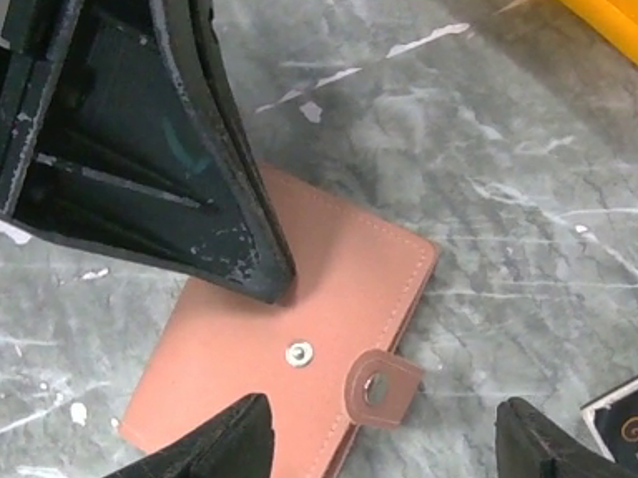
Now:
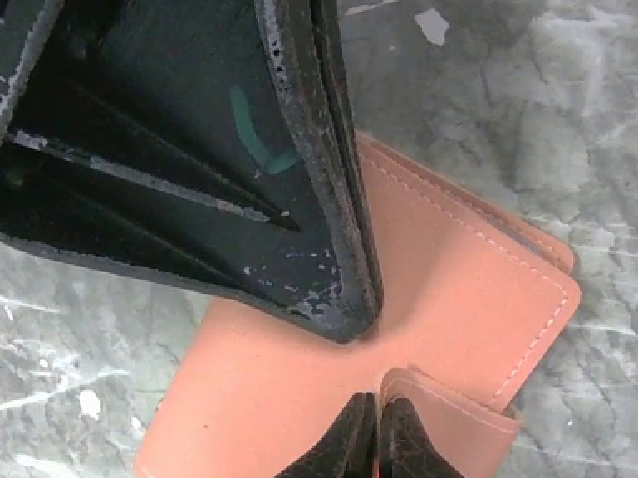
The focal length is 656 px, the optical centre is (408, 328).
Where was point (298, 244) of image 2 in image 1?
[222, 223]
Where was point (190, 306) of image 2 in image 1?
[156, 324]
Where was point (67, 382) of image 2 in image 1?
[61, 398]
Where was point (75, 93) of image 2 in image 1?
[73, 130]
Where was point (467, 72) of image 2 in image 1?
[337, 136]
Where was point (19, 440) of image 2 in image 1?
[21, 454]
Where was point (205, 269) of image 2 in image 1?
[157, 254]
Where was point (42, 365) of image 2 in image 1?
[42, 388]
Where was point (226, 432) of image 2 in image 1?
[182, 402]
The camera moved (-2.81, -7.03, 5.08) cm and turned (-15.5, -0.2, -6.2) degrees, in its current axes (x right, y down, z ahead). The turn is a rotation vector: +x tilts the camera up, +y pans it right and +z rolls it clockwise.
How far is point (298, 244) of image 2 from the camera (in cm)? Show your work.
Same point in image 1: (222, 223)
Lens distortion: small
With the camera's turn undone = (222, 223) rotated by (15.5, 0.2, 6.2) degrees = (232, 6)
Parallax in y = 6 − 244 = -238 px
Pixels from centre = 6 − 328 = -322 px
Depth = (focal length × move down − pixels from centre × move ahead) / parallax = (656 × (-7.03) − (-322) × 5.08) / (-238) = (-4611.68 − (-1635.76)) / (-238) = -2975.92 / (-238) = 12.5 cm
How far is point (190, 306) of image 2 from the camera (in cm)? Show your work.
Same point in image 1: (156, 324)
Lens distortion: small
With the camera's turn undone = (156, 324) rotated by (15.5, 0.2, 6.2) degrees = (159, 113)
Parallax in y = 113 − 306 = -193 px
Pixels from centre = 113 − 328 = -215 px
Depth = (focal length × move down − pixels from centre × move ahead) / parallax = (656 × (-7.03) − (-215) × 5.08) / (-193) = (-4611.68 − (-1092.2)) / (-193) = -3519.48 / (-193) = 18.2 cm
